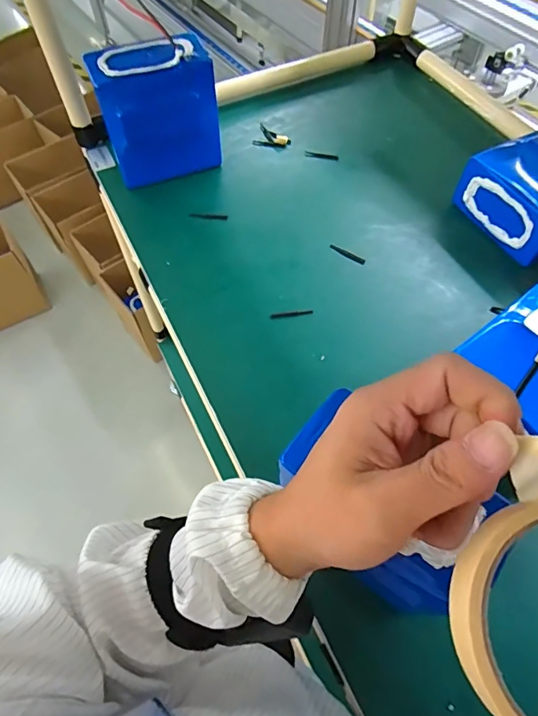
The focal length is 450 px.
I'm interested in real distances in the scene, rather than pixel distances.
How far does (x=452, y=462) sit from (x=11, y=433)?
1.873m

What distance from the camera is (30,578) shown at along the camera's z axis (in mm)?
265

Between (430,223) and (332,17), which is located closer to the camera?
(430,223)

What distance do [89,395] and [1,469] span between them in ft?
1.334

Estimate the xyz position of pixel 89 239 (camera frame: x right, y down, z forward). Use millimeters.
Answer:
(-595, -395, 1496)

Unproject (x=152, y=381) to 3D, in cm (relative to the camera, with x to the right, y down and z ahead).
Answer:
(-48.0, 9.9, 185.8)

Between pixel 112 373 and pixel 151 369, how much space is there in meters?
0.152

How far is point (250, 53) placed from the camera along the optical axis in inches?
92.68

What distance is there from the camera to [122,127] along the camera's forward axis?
540 mm

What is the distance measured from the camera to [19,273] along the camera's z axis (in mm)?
1503

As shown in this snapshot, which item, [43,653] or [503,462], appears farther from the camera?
[43,653]

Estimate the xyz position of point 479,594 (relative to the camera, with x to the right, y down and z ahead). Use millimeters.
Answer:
(77, 86, 164)

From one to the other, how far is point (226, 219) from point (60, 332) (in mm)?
1317

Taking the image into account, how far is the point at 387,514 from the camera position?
0.583 feet

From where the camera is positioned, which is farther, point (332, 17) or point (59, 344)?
point (59, 344)

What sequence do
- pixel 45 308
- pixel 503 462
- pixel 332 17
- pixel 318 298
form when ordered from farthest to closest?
pixel 45 308
pixel 332 17
pixel 318 298
pixel 503 462

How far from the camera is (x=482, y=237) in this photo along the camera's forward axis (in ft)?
1.918

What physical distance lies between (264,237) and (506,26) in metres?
1.138

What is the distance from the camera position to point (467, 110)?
0.672 m

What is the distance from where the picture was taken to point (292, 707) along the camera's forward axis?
0.320 m

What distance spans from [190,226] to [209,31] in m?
2.373

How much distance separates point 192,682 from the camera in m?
0.358

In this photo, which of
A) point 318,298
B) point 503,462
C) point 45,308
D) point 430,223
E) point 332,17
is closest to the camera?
point 503,462
